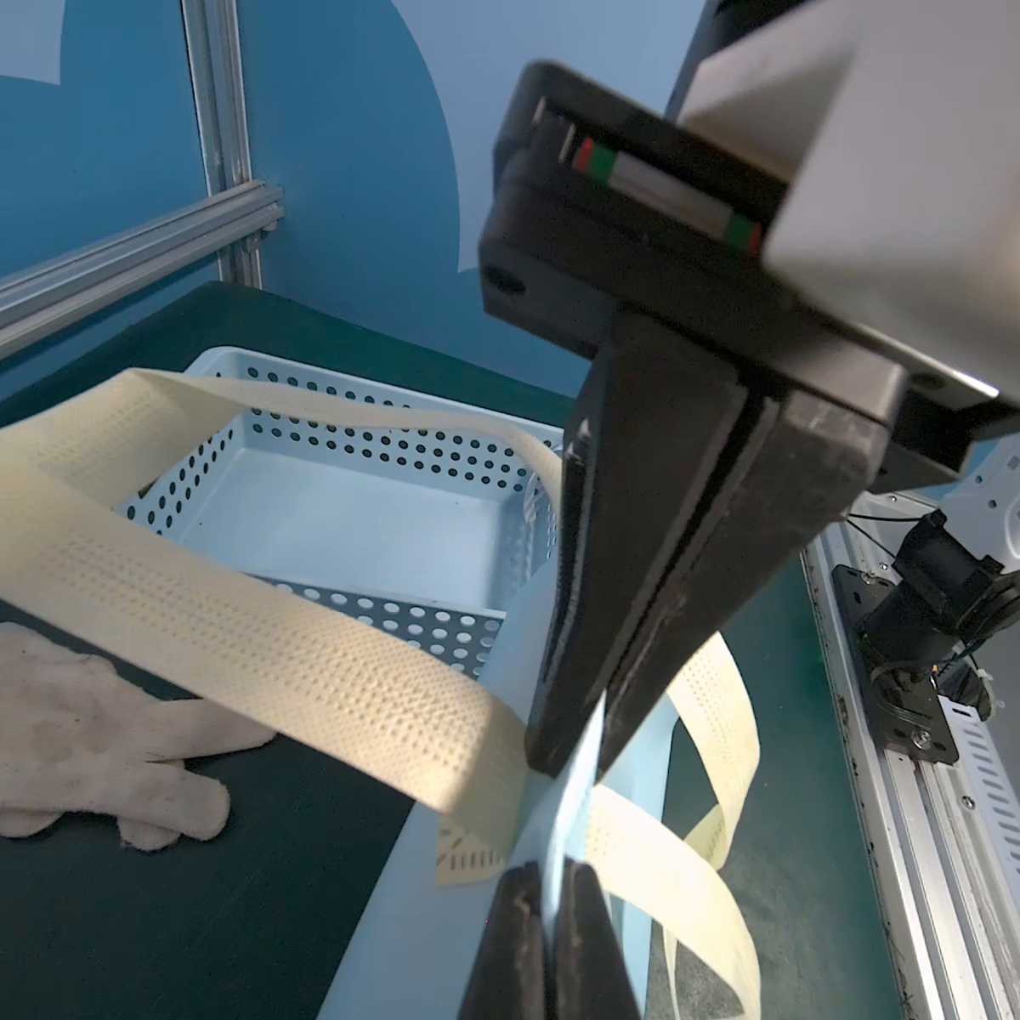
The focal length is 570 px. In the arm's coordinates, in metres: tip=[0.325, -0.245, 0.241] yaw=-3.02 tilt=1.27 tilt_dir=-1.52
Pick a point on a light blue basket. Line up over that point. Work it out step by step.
Light blue basket: at (398, 525)
Going straight down, the gripper lands at: (562, 879)
Gap right in the image ~ -0.080 m
Gap up in the image ~ 0.307 m
Image right, in the arm's axes = (cos(yaw), sin(yaw)) = (cos(-3.02), sin(-3.02)) = (-0.993, -0.121)
Image up, in the arm's axes = (-sin(yaw), cos(yaw)) = (0.121, -0.993)
Move = gap right * image right + gap up * image up = -0.080 * (-0.993, -0.121) + 0.307 * (0.121, -0.993) = (0.117, -0.295) m
Goal = tip + move = (0.325, -0.245) + (0.117, -0.295) = (0.442, -0.540) m
Length of the move = sqrt(0.117**2 + (-0.295)**2) = 0.317 m
Lined up before the move (within 0.02 m)? 0.317 >= 0.02, so no
